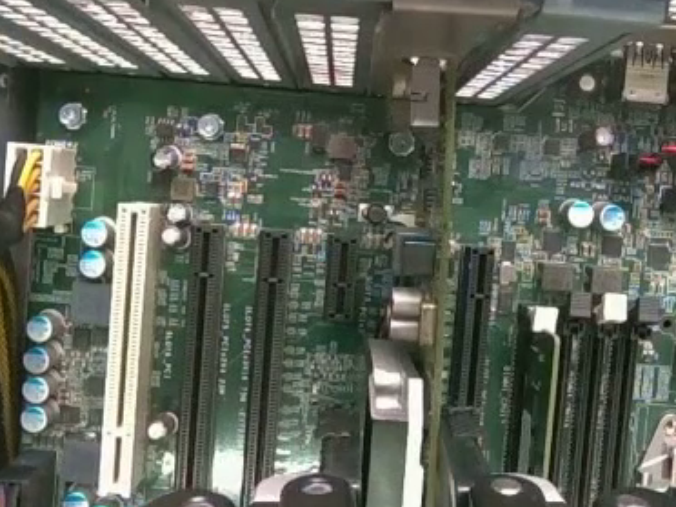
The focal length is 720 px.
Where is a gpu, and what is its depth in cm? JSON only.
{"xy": [395, 457], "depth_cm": 14.4}
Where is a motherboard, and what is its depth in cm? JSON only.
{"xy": [260, 315], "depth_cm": 21.8}
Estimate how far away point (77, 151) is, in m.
0.22
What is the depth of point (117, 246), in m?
0.21
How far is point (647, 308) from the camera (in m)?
0.21
